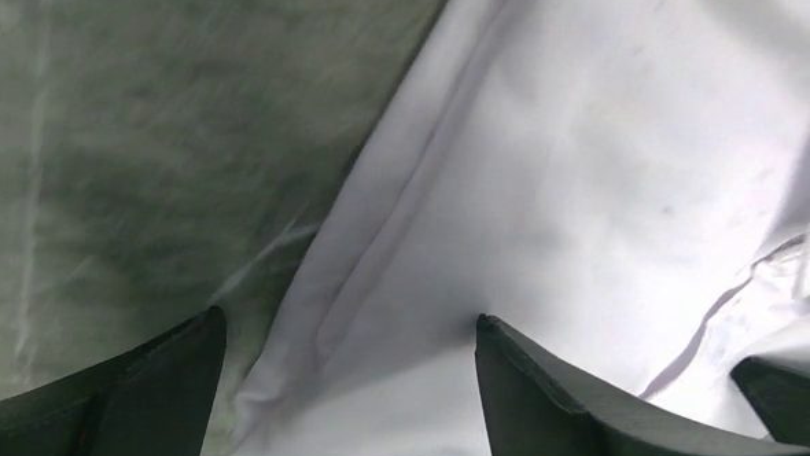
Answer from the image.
Question: What is the Euclidean distance from the gripper fingertips to the cloth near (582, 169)?
Answer: 79 mm.

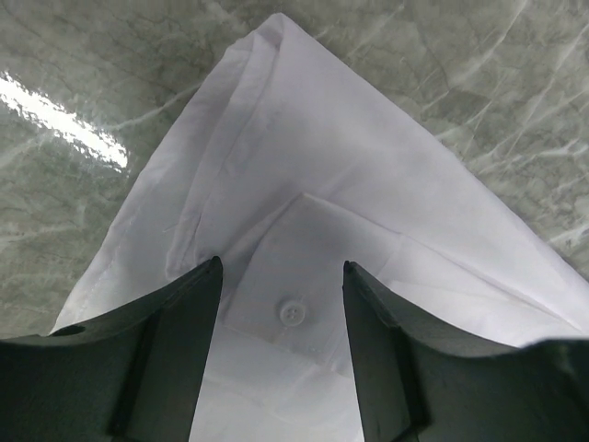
Question: What is the Euclidean distance from the gripper fingertips to the white cloth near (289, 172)?
Answer: 39 mm.

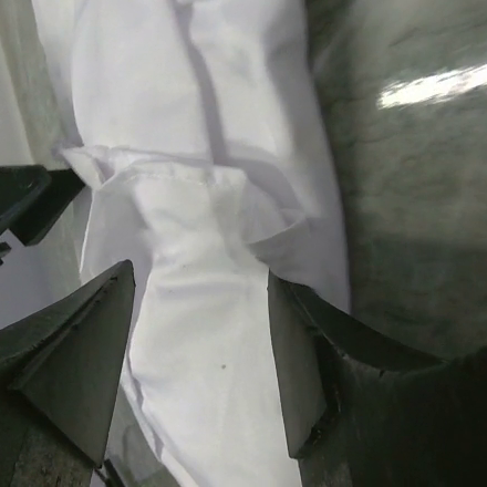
Question: What is the Euclidean distance from the gripper fingertips to the cloth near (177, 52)?
Answer: 74 mm.

